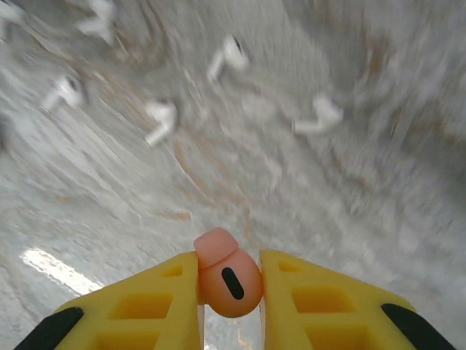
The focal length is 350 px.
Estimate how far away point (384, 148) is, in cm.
22.1
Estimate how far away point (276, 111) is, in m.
0.233
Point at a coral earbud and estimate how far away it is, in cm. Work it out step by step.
Location: (231, 283)
Opposite edges: (206, 233), (246, 313)
Apparent span = sqrt((246 - 206)^2 + (313 - 233)^2) = 89 px
Real span ≈ 2.1 cm
Depth = focal length * real span / apparent span = 350 * 2.1 / 89 = 8.3 cm
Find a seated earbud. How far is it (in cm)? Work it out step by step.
Location: (231, 55)
Opposite edges: (208, 66), (243, 49)
Apparent span = sqrt((243 - 208)^2 + (66 - 49)^2) = 39 px
Real span ≈ 2.7 cm
Depth = focal length * real span / apparent span = 350 * 2.7 / 39 = 24.2 cm
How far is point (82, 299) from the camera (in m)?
0.067
